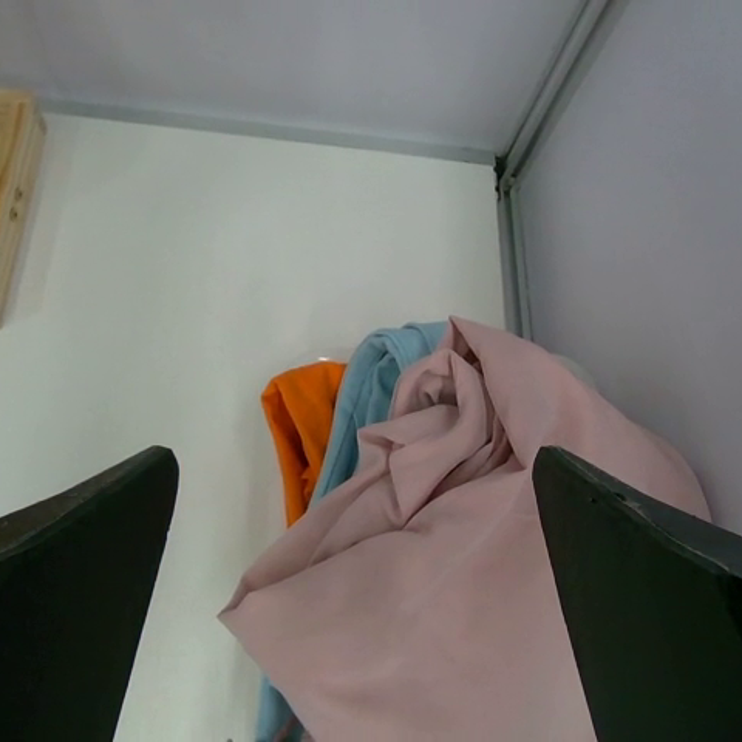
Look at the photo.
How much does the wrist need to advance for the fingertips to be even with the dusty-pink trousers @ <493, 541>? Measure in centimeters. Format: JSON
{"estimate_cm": 4}
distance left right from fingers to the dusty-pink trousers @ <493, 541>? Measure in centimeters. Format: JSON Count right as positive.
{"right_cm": 6}
